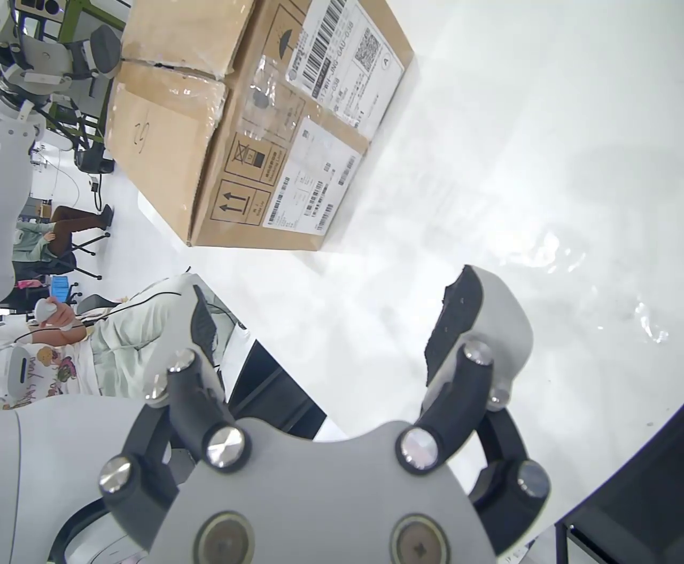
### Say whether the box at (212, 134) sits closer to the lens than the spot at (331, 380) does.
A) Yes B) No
A

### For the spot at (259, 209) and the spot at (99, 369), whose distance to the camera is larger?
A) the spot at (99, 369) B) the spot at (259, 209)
A

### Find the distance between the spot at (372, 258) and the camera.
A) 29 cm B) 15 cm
A

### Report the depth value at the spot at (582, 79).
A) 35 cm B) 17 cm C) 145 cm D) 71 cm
B

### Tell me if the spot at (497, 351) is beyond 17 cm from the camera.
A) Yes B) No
B

